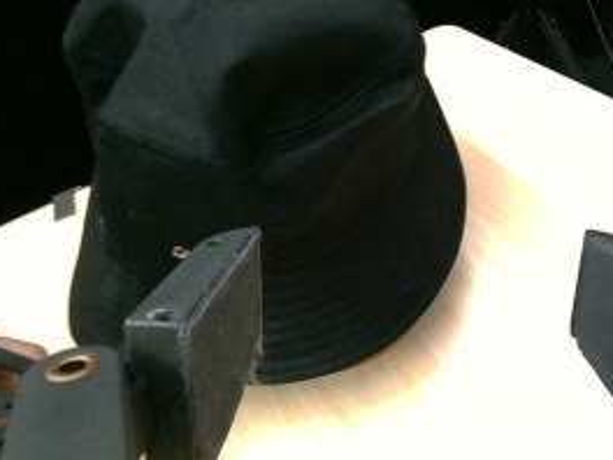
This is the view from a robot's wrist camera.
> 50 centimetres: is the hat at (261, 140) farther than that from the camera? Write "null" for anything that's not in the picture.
No
